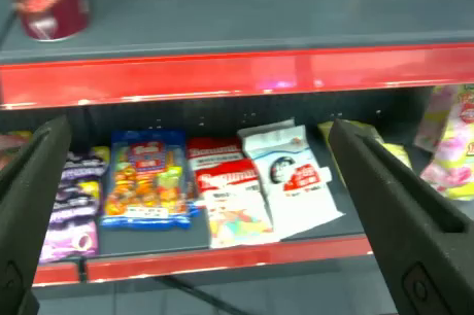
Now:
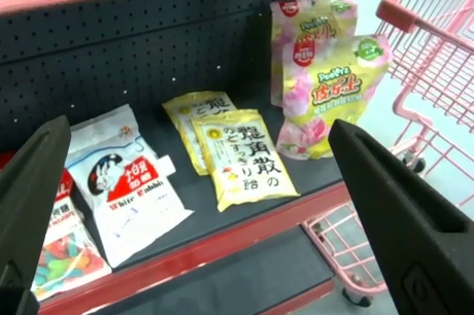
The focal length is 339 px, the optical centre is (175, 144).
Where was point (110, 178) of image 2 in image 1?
[286, 174]
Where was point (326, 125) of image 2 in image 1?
[472, 173]
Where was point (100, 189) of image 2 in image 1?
[278, 180]
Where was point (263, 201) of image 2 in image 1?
hidden
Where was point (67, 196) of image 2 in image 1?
[256, 179]
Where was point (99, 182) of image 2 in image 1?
[278, 175]
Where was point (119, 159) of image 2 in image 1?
[292, 161]
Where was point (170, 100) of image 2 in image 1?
[325, 122]
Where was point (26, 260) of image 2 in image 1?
on the gripper
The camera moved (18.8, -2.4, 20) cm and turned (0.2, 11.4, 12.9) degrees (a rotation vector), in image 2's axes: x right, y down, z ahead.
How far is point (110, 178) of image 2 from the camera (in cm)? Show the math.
In image 1: (286, 174)
Lens distortion: small
Without the rotation = (286, 174) rotated by (-0.2, -11.4, -12.9) degrees = (219, 157)
Parallax in x = 219 - 110 = 109 px
Pixels from centre = 219 - 175 = 44 px
Depth = (focal length * move right - pixels from centre * move ahead) / parallax = (339 * 18.8 - 44 * 20) / 109 = (6373.2 - 880) / 109 = 5493.2 / 109 = 50.4 cm
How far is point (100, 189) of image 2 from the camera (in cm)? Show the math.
In image 1: (278, 180)
Lens distortion: small
Without the rotation = (278, 180) rotated by (-0.2, -11.4, -12.9) degrees = (213, 164)
Parallax in x = 213 - 100 = 113 px
Pixels from centre = 213 - 175 = 38 px
Depth = (focal length * move right - pixels from centre * move ahead) / parallax = (339 * 18.8 - 38 * 20) / 113 = (6373.2 - 760) / 113 = 5613.2 / 113 = 49.7 cm
